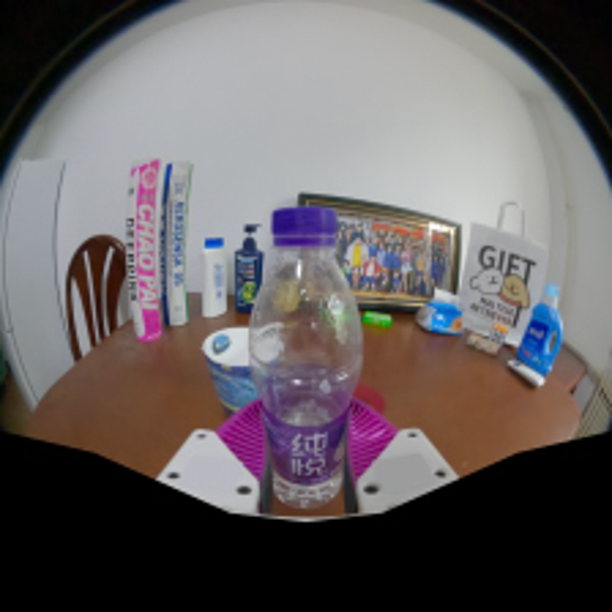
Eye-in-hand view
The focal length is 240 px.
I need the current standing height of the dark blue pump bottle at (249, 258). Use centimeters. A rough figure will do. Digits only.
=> 18
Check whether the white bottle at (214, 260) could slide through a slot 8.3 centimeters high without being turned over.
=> no
